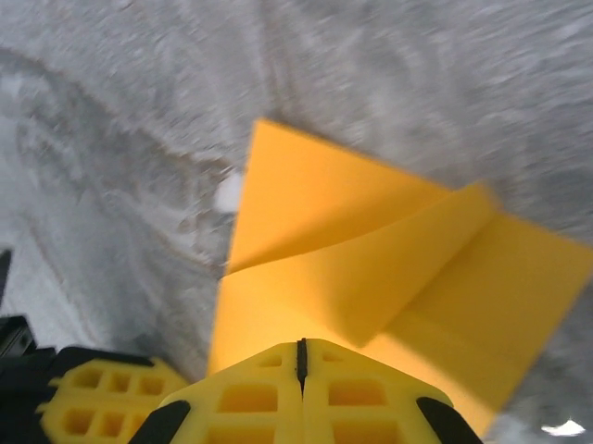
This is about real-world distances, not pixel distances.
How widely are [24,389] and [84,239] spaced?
3.88 inches

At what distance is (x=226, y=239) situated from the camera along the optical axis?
13.8 centimetres

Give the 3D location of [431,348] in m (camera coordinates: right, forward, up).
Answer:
(0.034, 0.091, -0.032)

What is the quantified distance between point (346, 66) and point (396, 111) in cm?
1.9

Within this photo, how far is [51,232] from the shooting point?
9.61 inches

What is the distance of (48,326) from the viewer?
27.6cm

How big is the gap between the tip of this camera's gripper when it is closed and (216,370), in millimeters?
73

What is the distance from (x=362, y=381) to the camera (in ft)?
0.233

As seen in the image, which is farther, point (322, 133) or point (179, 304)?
point (179, 304)

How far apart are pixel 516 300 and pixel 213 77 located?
117 mm

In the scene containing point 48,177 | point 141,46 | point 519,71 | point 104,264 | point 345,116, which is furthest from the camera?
point 48,177

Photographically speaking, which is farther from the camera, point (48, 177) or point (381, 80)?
point (48, 177)

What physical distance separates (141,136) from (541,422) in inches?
6.79

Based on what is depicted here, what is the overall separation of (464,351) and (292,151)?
7.3 centimetres

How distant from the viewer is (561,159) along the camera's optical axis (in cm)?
7.3

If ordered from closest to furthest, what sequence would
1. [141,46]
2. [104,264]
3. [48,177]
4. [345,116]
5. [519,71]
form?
[519,71] < [345,116] < [141,46] < [104,264] < [48,177]

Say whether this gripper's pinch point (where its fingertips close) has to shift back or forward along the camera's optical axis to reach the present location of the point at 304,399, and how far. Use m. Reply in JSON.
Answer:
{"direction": "back", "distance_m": 0.030}

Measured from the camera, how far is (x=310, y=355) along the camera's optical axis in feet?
0.264

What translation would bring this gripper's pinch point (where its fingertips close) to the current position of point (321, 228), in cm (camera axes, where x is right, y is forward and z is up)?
(0.6, 1.6, 3.4)

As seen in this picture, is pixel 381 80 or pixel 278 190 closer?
pixel 381 80

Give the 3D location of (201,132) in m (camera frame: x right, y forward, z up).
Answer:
(-0.037, 0.138, 0.034)

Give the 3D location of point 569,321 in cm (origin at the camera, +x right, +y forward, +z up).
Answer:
(5.8, 7.7, -2.1)

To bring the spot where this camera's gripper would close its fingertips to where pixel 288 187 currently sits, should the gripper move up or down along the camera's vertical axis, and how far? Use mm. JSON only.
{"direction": "up", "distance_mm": 47}

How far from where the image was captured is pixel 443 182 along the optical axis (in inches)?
3.46

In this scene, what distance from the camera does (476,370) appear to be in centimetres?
8.6

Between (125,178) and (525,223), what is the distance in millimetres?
167

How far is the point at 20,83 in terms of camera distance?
0.238 metres
